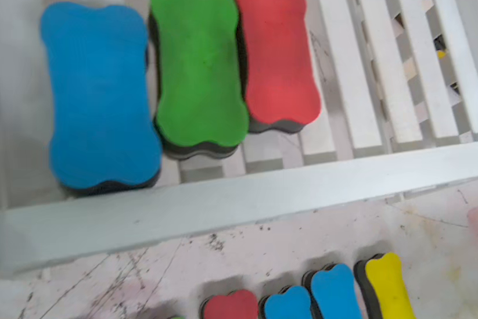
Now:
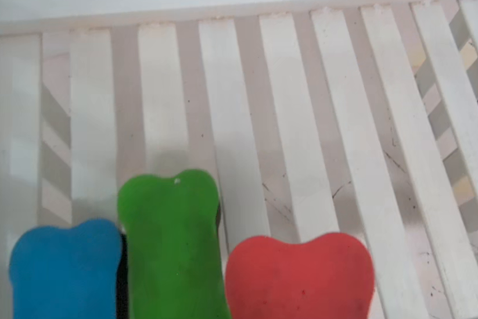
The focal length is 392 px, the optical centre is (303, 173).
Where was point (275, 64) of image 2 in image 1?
out of view
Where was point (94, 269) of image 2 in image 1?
[123, 46]
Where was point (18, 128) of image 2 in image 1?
out of view
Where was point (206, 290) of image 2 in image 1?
[223, 78]
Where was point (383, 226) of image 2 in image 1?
[349, 68]
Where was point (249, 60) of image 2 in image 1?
out of view
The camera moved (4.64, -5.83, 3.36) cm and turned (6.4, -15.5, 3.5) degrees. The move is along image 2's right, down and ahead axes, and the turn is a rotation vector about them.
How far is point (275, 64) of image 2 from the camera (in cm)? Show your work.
In image 1: out of view, so can't triangulate
Depth ≈ 20.3 cm
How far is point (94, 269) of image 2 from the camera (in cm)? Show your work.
In image 1: (123, 46)
Lens distortion: small, but non-square pixels can throw off triangulation
Depth ≈ 14.2 cm
